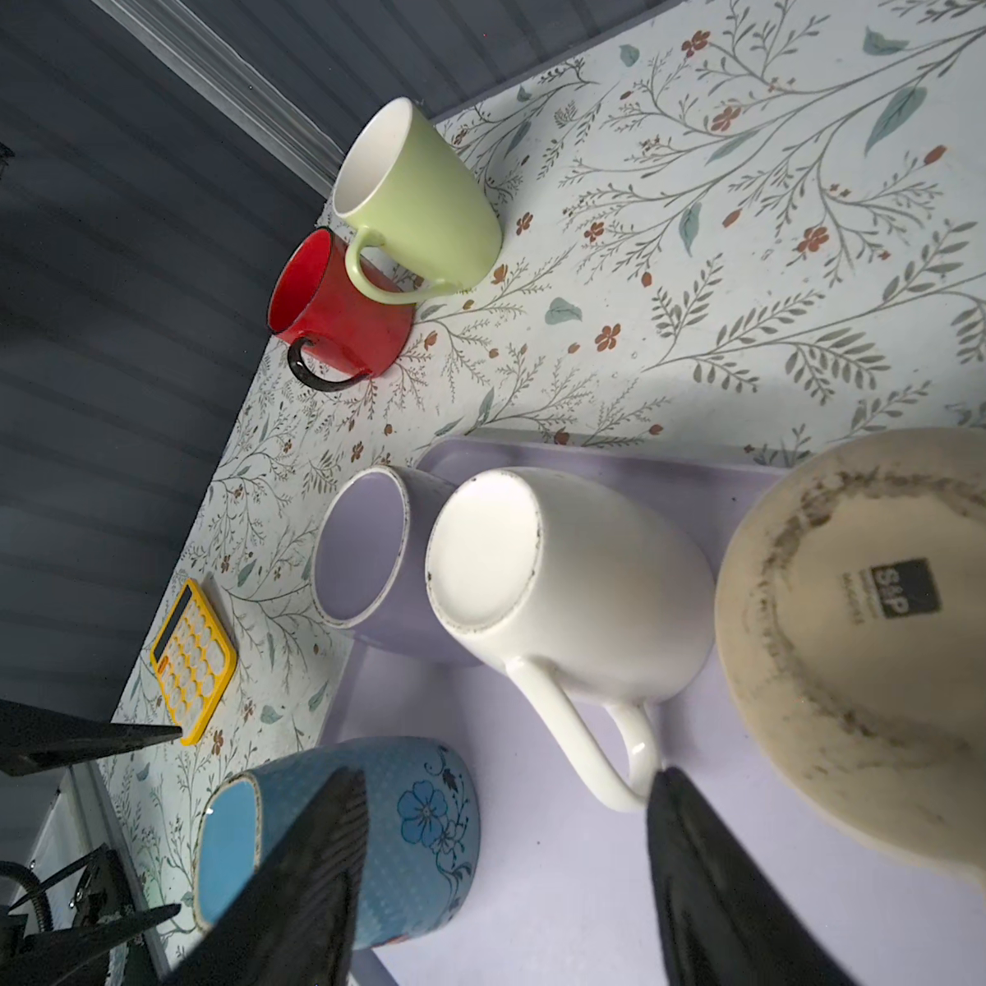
- Which way would a fan aimed from the blue mug @ (424,823) at the beige mug @ (977,648) push the air, right or left as seen by the camera?
- right
- To slide the beige mug @ (977,648) away from the red enamel mug @ (331,323), which way do I push it, right or left, from the camera's view?
- right
- Suppose a depth sensor read the beige mug @ (977,648) as exactly as far away as the red enamel mug @ (331,323), and the reading for the red enamel mug @ (331,323) was accurate. Was the reading for the beige mug @ (977,648) too low or too high?
- too high
- Towing the blue mug @ (424,823) and the beige mug @ (977,648) away from the lens together, is the blue mug @ (424,823) the trailing one?
- no
- With y measured upward from the image's bottom edge, which of the beige mug @ (977,648) or the blue mug @ (424,823) comes first when sorting by y ascending?
- the blue mug
